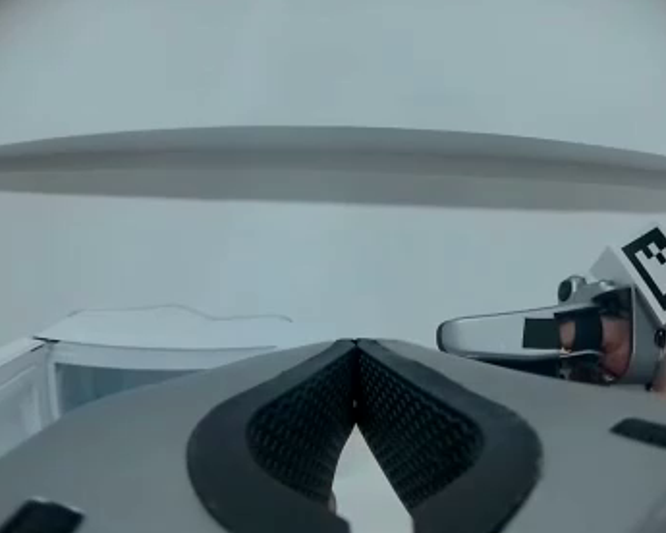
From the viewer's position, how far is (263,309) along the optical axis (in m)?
0.809

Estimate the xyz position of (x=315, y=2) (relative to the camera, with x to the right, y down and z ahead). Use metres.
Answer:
(-0.066, -0.779, 0.645)

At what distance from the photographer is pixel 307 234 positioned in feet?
2.630

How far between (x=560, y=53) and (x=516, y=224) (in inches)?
22.77

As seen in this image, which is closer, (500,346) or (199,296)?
(500,346)

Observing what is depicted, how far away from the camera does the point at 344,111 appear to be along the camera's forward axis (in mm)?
637

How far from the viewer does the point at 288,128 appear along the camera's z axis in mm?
661

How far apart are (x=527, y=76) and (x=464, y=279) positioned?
24.20 inches

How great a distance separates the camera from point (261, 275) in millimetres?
812

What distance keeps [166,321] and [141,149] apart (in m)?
0.643

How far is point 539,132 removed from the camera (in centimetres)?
59.9

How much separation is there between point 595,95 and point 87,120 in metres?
1.607

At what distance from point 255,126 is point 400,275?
54.4cm

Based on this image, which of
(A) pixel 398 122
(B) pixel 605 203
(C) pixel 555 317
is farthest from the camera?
(B) pixel 605 203

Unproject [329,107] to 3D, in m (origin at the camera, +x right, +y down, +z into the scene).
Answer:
(-0.013, -0.387, 0.639)

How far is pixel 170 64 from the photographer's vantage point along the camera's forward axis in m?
0.678

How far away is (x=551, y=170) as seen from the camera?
74.4 cm

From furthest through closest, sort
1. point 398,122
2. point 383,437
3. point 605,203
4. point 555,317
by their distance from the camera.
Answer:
point 605,203
point 398,122
point 555,317
point 383,437

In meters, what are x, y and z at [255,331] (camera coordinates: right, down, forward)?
(-0.149, 0.128, 0.571)

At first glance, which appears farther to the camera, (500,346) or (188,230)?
(188,230)

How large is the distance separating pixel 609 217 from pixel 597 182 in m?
0.125

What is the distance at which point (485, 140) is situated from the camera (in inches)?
25.44
